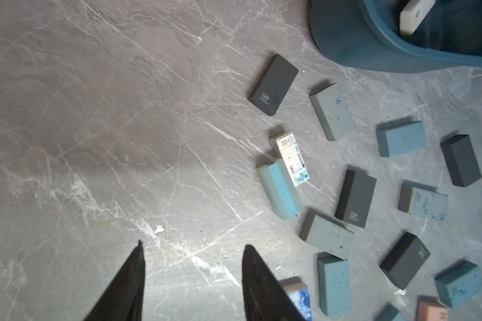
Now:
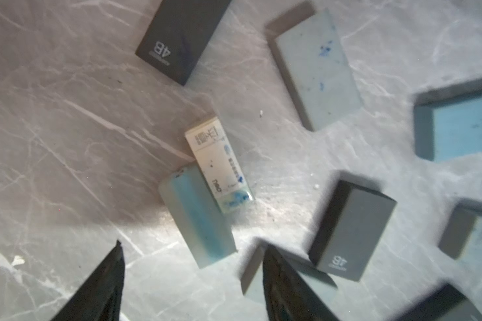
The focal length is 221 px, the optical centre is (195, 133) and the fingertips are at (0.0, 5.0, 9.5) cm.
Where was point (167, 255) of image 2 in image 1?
[256, 220]
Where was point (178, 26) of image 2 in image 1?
[272, 86]
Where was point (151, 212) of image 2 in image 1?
[248, 190]
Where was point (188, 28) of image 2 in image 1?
[277, 87]
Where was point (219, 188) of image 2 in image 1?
[293, 170]
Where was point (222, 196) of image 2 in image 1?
[294, 175]
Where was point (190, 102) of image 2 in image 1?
[271, 125]
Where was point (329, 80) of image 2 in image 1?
[341, 115]
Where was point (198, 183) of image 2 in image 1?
[282, 167]
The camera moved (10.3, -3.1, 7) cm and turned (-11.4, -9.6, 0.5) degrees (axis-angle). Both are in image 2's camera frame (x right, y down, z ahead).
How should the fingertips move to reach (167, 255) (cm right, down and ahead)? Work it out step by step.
Match in image 1: (256, 220)
Lens distortion: small
Without the rotation = (256, 220) rotated by (11.4, 9.6, -0.5) degrees = (294, 175)
Parallax in x = 294 − 167 = 127 px
Pixels from centre = 294 − 195 = 99 px
Depth = (focal length × move right − pixels from centre × move ahead) ÷ parallax = (221 × 10.3 − 99 × 7) ÷ 127 = (2276.3 − 693) ÷ 127 = 1583.3 ÷ 127 = 12.5 cm
Right of the camera ≈ -1.6 cm
Down from the camera ≈ 6.5 cm
Offset = (right, down, depth) − fingertips = (-1.6, 6.5, 12.5) − (0.0, 5.0, 9.5) = (-1.6, 1.5, 3.0) cm
Would the fingertips close on that exact spot? no
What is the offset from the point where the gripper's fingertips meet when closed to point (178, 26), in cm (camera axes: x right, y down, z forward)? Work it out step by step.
Match in image 1: (272, 86)
Lens distortion: small
Without the rotation = (272, 86) rotated by (11.4, 9.6, -0.5) degrees = (323, 30)
Parallax in x = 323 − 178 = 145 px
Pixels from centre = 323 − 195 = 128 px
Depth = (focal length × move right − pixels from centre × move ahead) ÷ parallax = (221 × 10.3 − 128 × 7) ÷ 145 = (2276.3 − 896) ÷ 145 = 1380.3 ÷ 145 = 9.5 cm
Right of the camera ≈ -0.7 cm
Down from the camera ≈ -4.3 cm
Offset = (right, down, depth) − fingertips = (-0.7, -4.3, 9.5) − (0.0, 5.0, 9.5) = (-0.7, -9.3, 0.0) cm
Would the fingertips close on that exact spot? no
